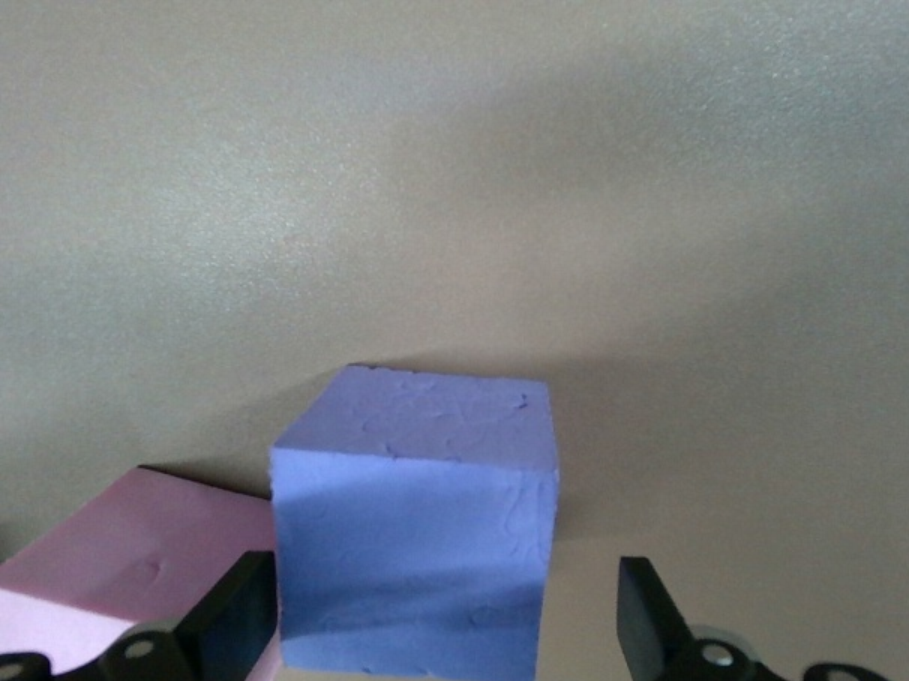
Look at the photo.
If this image were spun half a turn, would the gripper appear right of the pink block at column 135, row 558?
A: yes
B: no
Answer:
B
A guess about which side of the purple block at column 414, row 479 the pink block at column 135, row 558 is on turned out incorrect. Which side was guessed, left or right?
A: right
B: left
Answer:
A
